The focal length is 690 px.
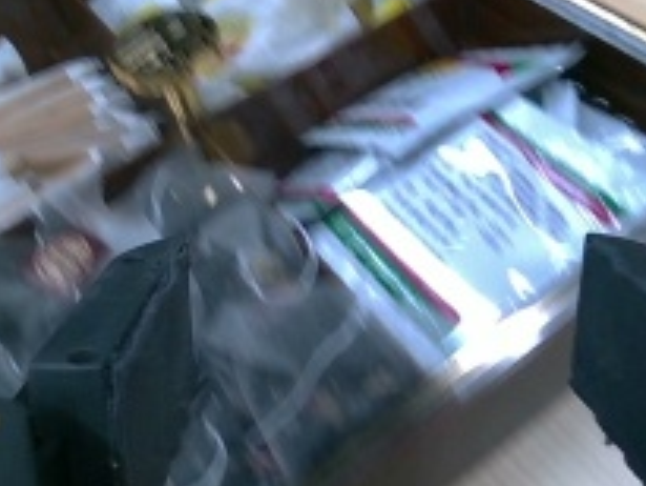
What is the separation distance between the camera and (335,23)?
0.25 meters

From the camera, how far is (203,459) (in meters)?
0.16

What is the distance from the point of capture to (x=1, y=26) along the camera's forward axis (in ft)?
0.94

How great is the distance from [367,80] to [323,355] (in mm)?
127

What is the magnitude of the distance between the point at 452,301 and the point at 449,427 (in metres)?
0.04

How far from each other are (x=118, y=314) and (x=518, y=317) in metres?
0.10

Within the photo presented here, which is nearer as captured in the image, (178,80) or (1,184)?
(178,80)

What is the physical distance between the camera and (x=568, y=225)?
0.18 meters

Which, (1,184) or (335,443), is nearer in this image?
(335,443)

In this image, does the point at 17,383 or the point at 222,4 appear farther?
the point at 222,4

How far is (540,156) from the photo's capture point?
197mm

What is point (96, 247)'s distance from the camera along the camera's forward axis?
186mm

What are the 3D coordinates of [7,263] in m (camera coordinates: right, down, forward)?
(-0.090, 0.006, 0.197)

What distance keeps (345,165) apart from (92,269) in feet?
0.26

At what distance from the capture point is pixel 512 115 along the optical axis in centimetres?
20.7

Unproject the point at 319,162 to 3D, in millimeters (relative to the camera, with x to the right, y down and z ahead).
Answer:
(-1, -26, 224)

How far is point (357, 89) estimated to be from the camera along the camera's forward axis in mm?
252

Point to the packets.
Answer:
[449,190]
